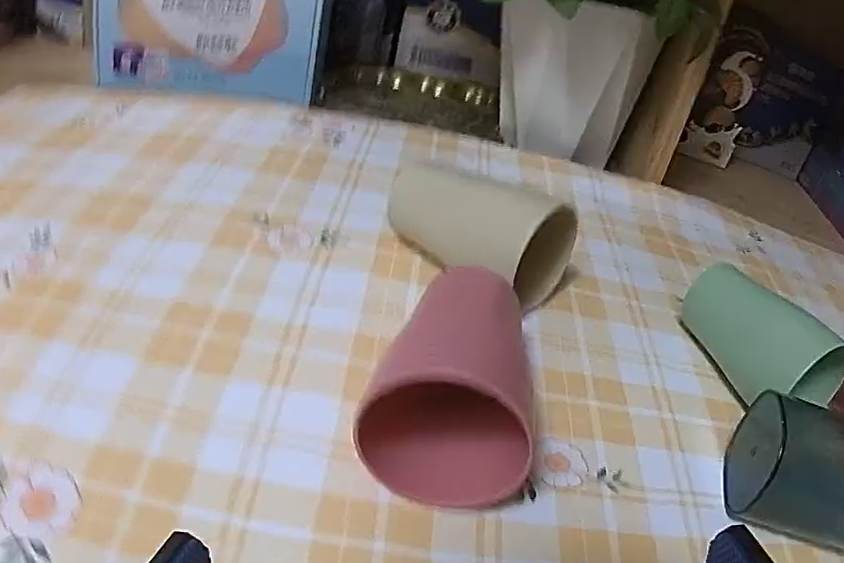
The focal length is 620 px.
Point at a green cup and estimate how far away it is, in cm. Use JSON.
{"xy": [767, 344], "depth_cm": 32.2}
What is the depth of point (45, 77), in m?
0.585
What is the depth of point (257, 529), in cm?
23.2
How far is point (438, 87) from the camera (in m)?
0.724
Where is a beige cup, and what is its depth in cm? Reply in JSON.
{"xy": [511, 231], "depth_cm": 32.7}
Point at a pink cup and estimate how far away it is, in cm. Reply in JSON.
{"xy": [445, 411], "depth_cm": 27.8}
